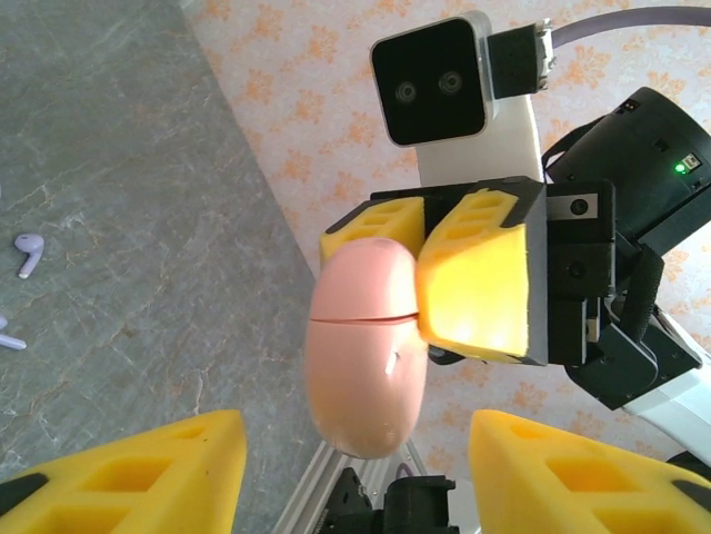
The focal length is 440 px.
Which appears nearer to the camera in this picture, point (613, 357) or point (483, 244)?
point (483, 244)

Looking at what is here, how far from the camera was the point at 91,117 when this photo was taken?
0.411m

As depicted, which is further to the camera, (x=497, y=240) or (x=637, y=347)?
(x=637, y=347)

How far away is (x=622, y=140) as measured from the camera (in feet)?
0.673

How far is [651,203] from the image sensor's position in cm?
20.6

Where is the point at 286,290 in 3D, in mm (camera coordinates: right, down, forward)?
(-88, 31, 603)

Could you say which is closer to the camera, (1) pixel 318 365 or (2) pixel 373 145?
(1) pixel 318 365

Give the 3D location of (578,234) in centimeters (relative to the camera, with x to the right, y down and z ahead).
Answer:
(8.4, -1.2, 16.0)

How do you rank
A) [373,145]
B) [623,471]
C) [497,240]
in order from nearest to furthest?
[623,471] → [497,240] → [373,145]

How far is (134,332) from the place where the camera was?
1.194 ft

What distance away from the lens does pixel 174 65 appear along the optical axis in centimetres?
57.3

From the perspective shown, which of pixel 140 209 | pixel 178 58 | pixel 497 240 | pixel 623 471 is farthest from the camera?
pixel 178 58

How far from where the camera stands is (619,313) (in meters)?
0.240

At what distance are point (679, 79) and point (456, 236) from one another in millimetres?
604

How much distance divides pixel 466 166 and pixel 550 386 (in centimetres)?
61.7

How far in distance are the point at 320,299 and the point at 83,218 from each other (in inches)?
13.74

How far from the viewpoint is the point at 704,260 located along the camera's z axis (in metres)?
0.583

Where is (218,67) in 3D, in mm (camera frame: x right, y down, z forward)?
(-218, -331, 717)

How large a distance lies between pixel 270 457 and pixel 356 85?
52.8 centimetres

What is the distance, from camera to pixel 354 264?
9.1 centimetres

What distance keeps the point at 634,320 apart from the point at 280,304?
428 mm

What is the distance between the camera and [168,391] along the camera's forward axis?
0.371 meters

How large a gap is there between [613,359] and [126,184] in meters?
0.422
